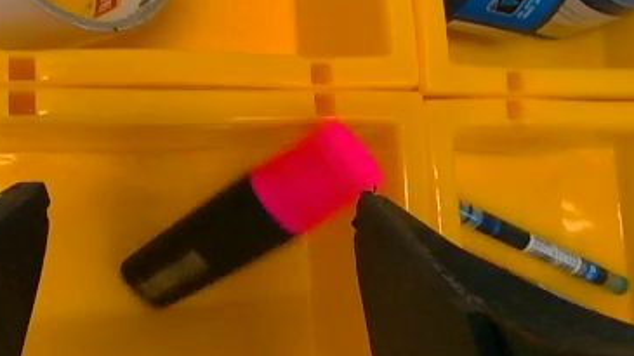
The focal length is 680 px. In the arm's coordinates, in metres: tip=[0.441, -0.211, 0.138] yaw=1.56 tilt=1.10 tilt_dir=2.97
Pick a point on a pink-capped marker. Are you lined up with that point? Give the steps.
Pink-capped marker: pixel (207, 254)
Where the gripper would land if lowered vertically: (115, 227)
Gap right in the picture ≈ 0.022 m
Gap up in the picture ≈ -0.010 m
Picture right, in the arm's axes = (cos(yaw), sin(yaw)) = (cos(1.56), sin(1.56)) = (0.011, 1.000)
Picture up, in the arm's axes = (-sin(yaw), cos(yaw)) = (-1.000, 0.011)
Move = gap right × picture right + gap up × picture up = 0.022 × (0.011, 1.000) + (-0.010) × (-1.000, 0.011) = (0.010, 0.022) m
New position = tip + move = (0.441, -0.211) + (0.010, 0.022) = (0.451, -0.189) m
Length of the move = √(0.010² + 0.022²) = 0.024 m
Lined up (within 0.02 m)? 0.024 ≥ 0.02, so no
